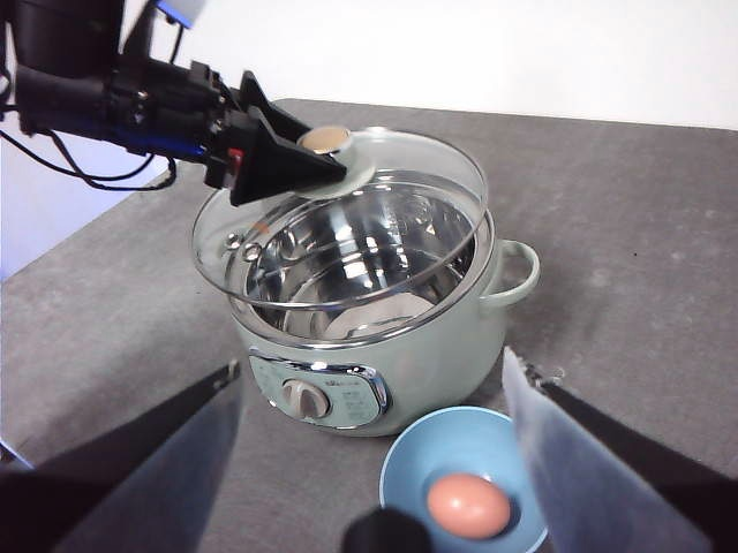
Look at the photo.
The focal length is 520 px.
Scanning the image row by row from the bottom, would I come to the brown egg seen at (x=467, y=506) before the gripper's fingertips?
Yep
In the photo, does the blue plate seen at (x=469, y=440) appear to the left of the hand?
Nope
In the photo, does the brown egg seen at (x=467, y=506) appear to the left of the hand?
Nope
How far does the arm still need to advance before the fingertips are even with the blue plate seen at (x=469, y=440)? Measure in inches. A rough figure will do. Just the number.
8
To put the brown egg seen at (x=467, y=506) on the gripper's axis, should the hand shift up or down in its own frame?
down
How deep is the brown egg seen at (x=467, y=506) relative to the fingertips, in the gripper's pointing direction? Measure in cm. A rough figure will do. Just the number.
16
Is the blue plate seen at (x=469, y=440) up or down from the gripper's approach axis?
down
